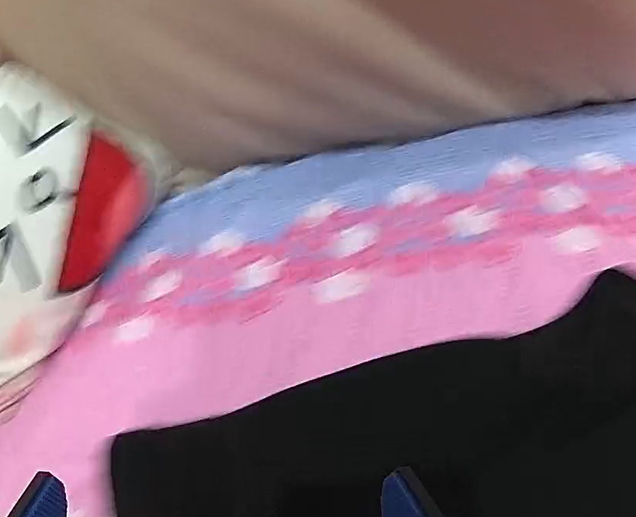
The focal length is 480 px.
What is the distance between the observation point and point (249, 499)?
23.1 cm

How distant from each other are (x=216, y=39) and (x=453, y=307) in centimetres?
31.0

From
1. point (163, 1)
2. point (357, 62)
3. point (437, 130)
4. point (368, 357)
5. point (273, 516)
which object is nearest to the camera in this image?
point (273, 516)

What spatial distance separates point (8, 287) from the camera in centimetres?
37.4

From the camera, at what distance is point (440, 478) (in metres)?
0.216

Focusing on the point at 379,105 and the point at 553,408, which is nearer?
the point at 553,408

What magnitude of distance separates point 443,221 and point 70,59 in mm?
398

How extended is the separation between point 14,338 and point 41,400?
6.6 cm

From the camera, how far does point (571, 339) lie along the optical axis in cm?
24.9

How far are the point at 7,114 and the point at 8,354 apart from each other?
9.38 inches

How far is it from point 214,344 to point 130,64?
29.4cm

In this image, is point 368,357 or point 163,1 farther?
point 163,1

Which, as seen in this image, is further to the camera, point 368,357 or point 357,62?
point 357,62

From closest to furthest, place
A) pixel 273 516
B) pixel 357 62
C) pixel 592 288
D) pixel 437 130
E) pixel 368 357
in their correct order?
pixel 273 516
pixel 592 288
pixel 368 357
pixel 357 62
pixel 437 130

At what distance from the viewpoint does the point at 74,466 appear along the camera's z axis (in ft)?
1.014

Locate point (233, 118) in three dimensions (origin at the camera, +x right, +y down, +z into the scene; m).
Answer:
(-0.083, -0.149, 0.487)

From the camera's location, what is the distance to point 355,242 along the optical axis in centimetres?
41.8

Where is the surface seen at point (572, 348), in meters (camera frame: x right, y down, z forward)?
(0.148, 0.043, 0.245)

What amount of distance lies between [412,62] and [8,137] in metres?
0.384

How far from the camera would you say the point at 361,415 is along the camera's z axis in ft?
0.818

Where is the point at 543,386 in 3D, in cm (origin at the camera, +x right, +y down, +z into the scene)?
(12.5, 6.3, 23.6)

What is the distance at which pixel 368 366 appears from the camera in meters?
0.274

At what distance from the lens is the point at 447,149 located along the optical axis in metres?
0.481
